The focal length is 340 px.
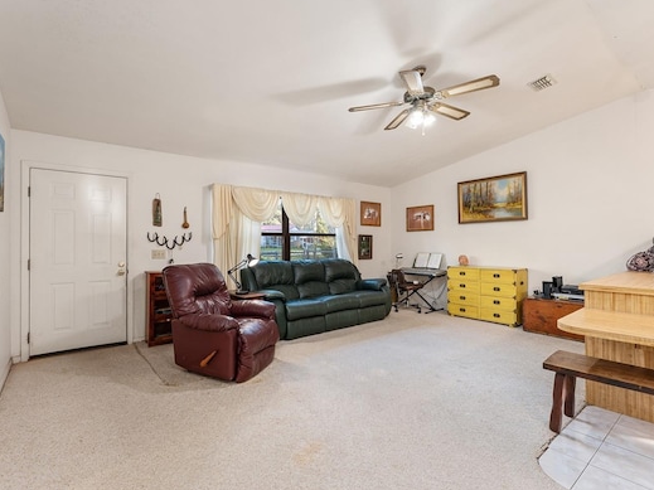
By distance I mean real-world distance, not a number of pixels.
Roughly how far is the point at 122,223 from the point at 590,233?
19.8 feet

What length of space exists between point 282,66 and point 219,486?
9.79 ft

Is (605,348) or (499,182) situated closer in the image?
(605,348)

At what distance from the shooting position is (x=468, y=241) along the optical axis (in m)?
5.99

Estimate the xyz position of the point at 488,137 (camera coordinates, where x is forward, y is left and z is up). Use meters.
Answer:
(5.23, -2.37, 1.60)

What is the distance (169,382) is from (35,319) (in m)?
1.82

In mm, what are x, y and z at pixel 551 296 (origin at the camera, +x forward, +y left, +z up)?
(4797, -2958, -684)

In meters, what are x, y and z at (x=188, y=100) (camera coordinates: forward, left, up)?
(3.17, 1.36, 1.41)

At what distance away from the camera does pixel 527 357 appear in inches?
148

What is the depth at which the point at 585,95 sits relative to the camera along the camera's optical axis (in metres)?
4.30

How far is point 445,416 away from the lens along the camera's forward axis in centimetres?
245

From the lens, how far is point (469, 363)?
3525 mm

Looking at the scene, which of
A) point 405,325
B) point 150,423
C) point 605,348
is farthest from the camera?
point 405,325

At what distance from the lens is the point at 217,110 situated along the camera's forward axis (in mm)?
3417

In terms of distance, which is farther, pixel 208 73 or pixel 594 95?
pixel 594 95

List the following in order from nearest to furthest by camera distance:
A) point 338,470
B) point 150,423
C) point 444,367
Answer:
point 338,470, point 150,423, point 444,367

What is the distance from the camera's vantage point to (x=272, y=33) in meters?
2.45

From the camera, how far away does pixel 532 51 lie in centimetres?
322

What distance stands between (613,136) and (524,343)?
290cm

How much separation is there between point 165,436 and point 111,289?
2451mm

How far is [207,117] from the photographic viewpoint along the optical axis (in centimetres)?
354

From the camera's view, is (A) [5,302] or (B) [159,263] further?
(B) [159,263]

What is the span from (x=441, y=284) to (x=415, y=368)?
128 inches
